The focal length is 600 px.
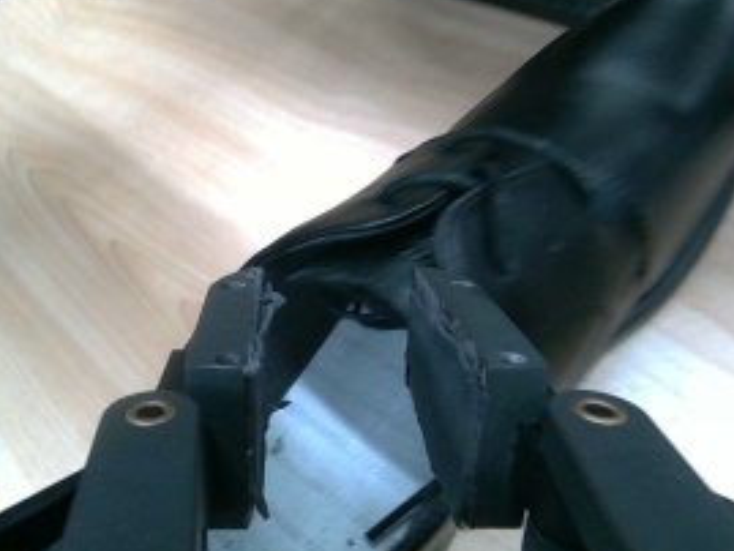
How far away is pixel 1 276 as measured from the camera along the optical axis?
0.968 ft

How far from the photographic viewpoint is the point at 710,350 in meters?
0.212

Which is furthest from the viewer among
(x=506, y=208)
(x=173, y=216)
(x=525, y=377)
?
(x=173, y=216)

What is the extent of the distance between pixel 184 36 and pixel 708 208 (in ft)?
0.934

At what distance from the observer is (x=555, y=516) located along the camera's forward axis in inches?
2.81

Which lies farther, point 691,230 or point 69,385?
point 69,385

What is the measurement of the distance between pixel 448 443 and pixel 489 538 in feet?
0.434

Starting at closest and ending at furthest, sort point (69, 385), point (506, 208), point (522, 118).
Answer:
point (506, 208) → point (522, 118) → point (69, 385)

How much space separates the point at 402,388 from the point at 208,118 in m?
0.180

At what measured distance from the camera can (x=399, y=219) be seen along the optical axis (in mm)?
120

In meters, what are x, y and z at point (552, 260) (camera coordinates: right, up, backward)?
(0.038, 0.003, -0.129)

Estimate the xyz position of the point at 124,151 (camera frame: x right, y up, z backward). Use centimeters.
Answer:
(-13.4, 6.9, -31.4)

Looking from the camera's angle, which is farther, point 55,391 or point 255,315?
point 55,391

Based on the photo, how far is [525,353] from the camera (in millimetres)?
79

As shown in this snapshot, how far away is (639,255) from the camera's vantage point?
16.5 centimetres

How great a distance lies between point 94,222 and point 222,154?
77 millimetres

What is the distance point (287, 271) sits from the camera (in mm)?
127

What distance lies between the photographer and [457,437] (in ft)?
0.274

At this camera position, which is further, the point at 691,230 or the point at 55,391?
the point at 55,391

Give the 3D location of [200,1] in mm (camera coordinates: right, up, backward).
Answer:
(-102, 168, -354)

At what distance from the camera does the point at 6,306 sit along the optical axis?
11.24 inches

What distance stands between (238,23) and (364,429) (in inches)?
9.64

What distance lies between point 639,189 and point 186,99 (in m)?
0.241
